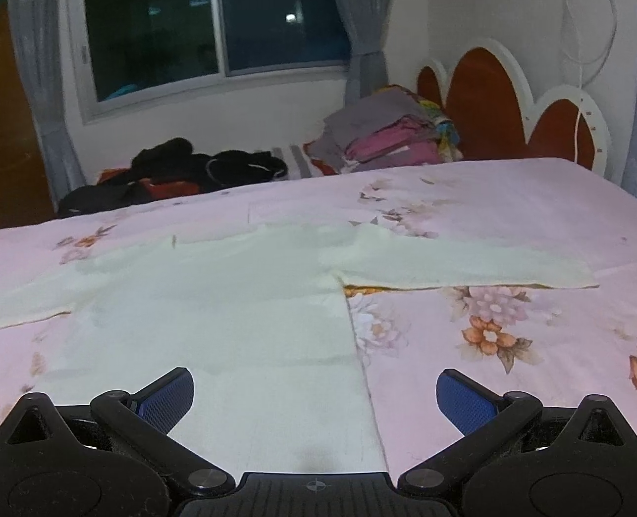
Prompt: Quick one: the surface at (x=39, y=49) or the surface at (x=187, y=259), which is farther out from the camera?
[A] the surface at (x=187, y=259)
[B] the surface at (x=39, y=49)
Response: B

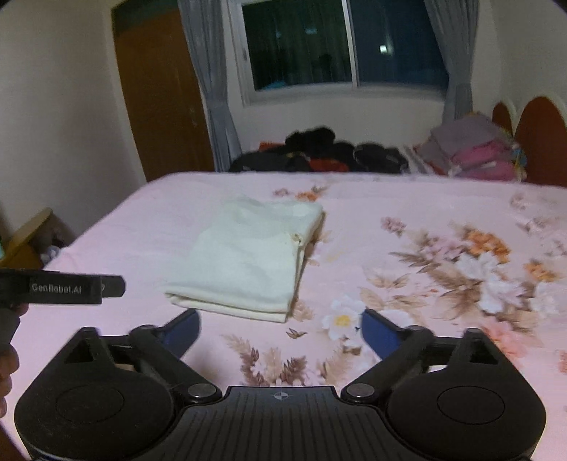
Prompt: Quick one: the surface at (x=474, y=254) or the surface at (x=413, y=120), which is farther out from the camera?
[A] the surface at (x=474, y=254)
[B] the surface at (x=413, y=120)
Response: B

